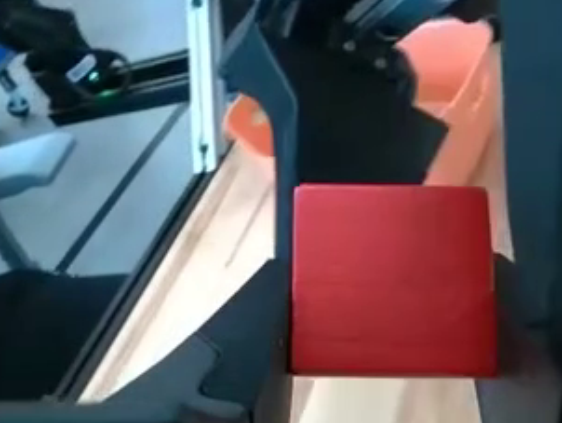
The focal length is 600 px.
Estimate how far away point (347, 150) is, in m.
0.143
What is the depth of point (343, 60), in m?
0.155
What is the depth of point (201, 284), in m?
0.359
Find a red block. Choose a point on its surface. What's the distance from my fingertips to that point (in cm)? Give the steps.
Where the fingertips would meet: at (366, 283), depth ≈ 10.9 cm
Red block: at (393, 263), depth ≈ 8.9 cm
Forward = object depth − fingertip depth = 8.9 − 10.9 = -2.0 cm
Right of the fingertips ≈ 0.2 cm
Down from the fingertips ≈ -0.6 cm
Distance = √(forward² + right² + down²) = √((-2.0)² + 0.2² + (-0.6)²) = 2.1 cm
